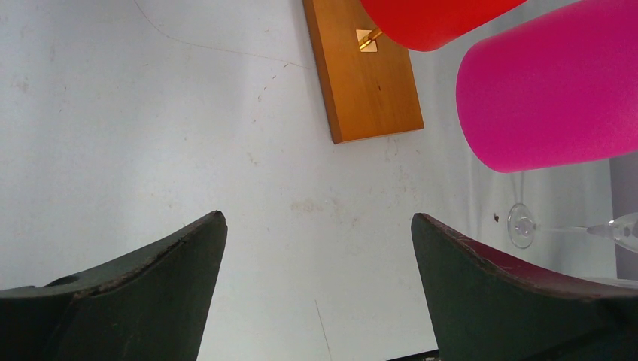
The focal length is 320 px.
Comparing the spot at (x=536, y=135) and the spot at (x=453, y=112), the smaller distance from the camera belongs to the spot at (x=536, y=135).
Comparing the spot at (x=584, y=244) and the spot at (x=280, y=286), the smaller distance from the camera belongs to the spot at (x=280, y=286).
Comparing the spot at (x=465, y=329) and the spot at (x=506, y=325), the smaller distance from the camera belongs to the spot at (x=506, y=325).
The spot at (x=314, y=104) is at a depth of 34 cm.
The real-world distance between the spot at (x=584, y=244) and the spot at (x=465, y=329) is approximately 67 cm.
